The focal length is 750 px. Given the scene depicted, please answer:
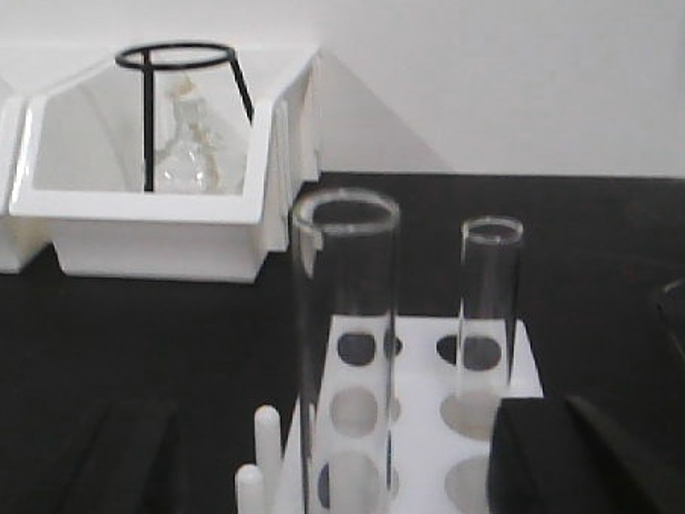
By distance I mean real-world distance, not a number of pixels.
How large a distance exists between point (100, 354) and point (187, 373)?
0.177 feet

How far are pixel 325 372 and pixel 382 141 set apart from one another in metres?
0.532

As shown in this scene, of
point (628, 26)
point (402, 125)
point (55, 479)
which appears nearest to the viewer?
point (55, 479)

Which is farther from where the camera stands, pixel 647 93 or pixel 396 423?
pixel 647 93

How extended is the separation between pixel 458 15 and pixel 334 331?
1.702 feet

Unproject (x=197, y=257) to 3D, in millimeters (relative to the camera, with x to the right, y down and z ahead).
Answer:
(-90, 0, 469)

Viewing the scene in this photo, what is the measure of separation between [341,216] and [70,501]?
6.3 cm

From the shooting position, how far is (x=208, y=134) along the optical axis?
53.5cm

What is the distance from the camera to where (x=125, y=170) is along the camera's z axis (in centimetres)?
58.3

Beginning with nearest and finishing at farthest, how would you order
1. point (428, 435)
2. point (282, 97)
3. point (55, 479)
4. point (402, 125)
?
point (55, 479) < point (428, 435) < point (282, 97) < point (402, 125)

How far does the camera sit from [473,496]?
17.4 cm

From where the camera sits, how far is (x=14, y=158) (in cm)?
46.2

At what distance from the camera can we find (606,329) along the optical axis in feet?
1.385

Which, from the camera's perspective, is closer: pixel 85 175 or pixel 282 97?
pixel 282 97

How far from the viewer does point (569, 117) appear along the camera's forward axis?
0.616 meters

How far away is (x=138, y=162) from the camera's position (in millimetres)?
589

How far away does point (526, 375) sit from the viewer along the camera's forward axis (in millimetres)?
223

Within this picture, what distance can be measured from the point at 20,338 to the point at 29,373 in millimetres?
38

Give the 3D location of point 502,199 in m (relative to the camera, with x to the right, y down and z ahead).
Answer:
(0.125, -0.045, 0.592)

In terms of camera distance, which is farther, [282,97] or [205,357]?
[282,97]

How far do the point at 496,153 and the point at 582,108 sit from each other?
0.076 m

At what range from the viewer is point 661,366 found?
0.391 meters

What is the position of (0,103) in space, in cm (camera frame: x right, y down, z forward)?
(-29.5, -13.2, 65.3)
